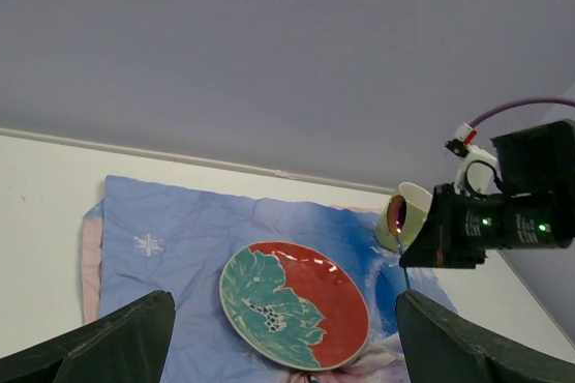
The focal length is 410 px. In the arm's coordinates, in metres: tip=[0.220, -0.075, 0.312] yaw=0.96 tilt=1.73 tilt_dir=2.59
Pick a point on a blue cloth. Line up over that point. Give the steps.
Blue cloth: at (170, 238)
Where the gripper would land: below the picture
Gap right in the picture: about -0.074 m
Gap up in the picture: about 0.330 m
Picture right, in the arm's axes = (cos(yaw), sin(yaw)) = (cos(0.96), sin(0.96)) = (0.574, 0.819)
Picture up, in the arm's axes = (-sin(yaw), cos(yaw)) = (-0.819, 0.574)
Move = gap right * picture right + gap up * picture up = -0.074 * (0.574, 0.819) + 0.330 * (-0.819, 0.574) = (-0.313, 0.129) m
Target = tip + move = (0.220, -0.075) + (-0.313, 0.129) = (-0.093, 0.054) m
Distance to move = sqrt((-0.313)^2 + 0.129^2) = 0.339 m
Lined up to begin with (within 0.02 m)? 0.339 >= 0.02, so no
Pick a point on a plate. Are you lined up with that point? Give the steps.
Plate: at (290, 300)
Where the gripper would land: below the picture
Gap right in the picture: about 0.105 m
Gap up in the picture: about 0.274 m
Picture right, in the arm's axes = (cos(yaw), sin(yaw)) = (cos(0.96), sin(0.96)) = (0.574, 0.819)
Picture up, in the arm's axes = (-sin(yaw), cos(yaw)) = (-0.819, 0.574)
Move = gap right * picture right + gap up * picture up = 0.105 * (0.574, 0.819) + 0.274 * (-0.819, 0.574) = (-0.164, 0.243) m
Target = tip + move = (0.220, -0.075) + (-0.164, 0.243) = (0.056, 0.168) m
Distance to move = sqrt((-0.164)^2 + 0.243^2) = 0.293 m
Lined up (within 0.02 m)? 0.293 >= 0.02, so no
